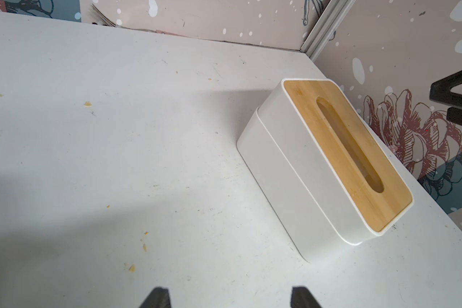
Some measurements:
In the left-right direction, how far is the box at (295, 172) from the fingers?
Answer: 68 mm right
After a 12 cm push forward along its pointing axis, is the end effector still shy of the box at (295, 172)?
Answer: yes
